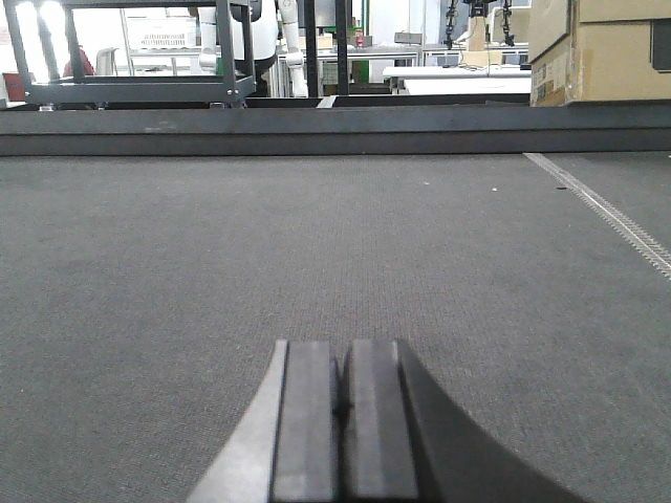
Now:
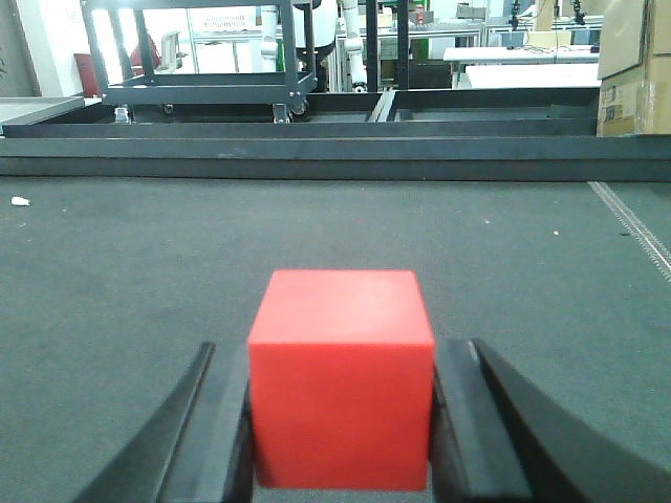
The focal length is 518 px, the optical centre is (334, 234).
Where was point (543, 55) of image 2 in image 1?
[477, 71]
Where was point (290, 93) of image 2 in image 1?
[229, 91]
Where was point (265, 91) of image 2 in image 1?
[202, 88]
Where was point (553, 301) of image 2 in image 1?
[494, 240]
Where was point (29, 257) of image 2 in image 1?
out of view
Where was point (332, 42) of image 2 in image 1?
[273, 56]
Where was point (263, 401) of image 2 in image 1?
out of view
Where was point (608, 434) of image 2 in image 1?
[557, 341]
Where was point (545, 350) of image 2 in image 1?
[488, 278]
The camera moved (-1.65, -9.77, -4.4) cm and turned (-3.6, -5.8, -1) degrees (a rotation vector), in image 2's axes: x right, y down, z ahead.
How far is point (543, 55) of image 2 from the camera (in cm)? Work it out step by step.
Same point in image 1: (477, 71)
Lens distortion: small
Corrected for the turn = (477, 71) rotated by (3.6, 5.8, 1) degrees = (543, 31)
Parallax in y = 31 - 55 = -24 px
Pixels from centre = 31 - 234 = -203 px
Depth = (focal length * move down - pixels from centre * move ahead) / parallax = (518 * (-9.77) - (-203) * (-4.4)) / (-24) = (-5060.86 - 893.2) / (-24) = -5954.06 / (-24) = 248.1 cm
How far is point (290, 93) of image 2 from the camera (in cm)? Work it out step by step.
Same point in image 1: (229, 91)
Lens distortion: small
Corrected for the turn = (229, 91) rotated by (3.6, 5.8, 1) degrees = (284, 56)
Parallax in y = 56 - 93 = -37 px
Pixels from centre = 56 - 234 = -178 px
Depth = (focal length * move down - pixels from centre * move ahead) / parallax = (518 * (-9.77) - (-178) * (-4.4)) / (-37) = (-5060.86 - 783.2) / (-37) = -5844.06 / (-37) = 157.9 cm
